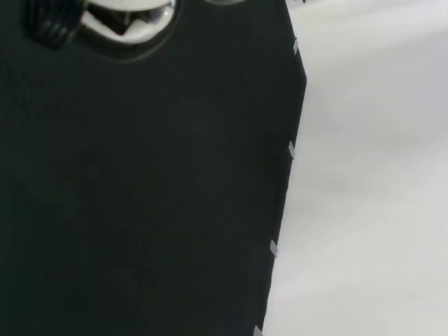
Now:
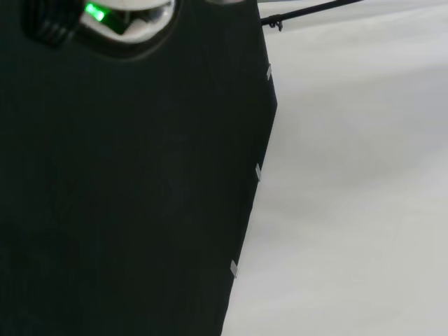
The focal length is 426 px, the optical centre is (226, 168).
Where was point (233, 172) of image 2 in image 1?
[265, 151]
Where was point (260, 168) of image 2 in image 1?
[293, 145]
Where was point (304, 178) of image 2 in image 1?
[340, 152]
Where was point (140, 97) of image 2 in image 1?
[164, 79]
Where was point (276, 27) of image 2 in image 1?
[300, 0]
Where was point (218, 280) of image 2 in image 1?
[258, 260]
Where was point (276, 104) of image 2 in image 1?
[305, 79]
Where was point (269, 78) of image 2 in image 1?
[296, 52]
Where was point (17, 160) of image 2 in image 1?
[47, 148]
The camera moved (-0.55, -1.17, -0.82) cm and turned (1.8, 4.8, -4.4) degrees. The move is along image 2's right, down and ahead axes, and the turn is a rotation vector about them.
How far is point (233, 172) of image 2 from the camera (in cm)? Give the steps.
Match in image 1: (265, 151)
Lens distortion: small
With the camera's turn undone = (265, 151) rotated by (-1.8, -4.8, 4.4) degrees = (230, 166)
Parallax in y = 166 - 172 = -6 px, too small to triangulate
Depth by eye ~ 82.6 cm
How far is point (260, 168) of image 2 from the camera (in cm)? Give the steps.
Match in image 1: (293, 145)
Lens distortion: small
With the camera's turn undone = (293, 145) rotated by (-1.8, -4.8, 4.4) degrees = (258, 162)
Parallax in y = 162 - 168 = -6 px, too small to triangulate
Depth by eye ~ 98.8 cm
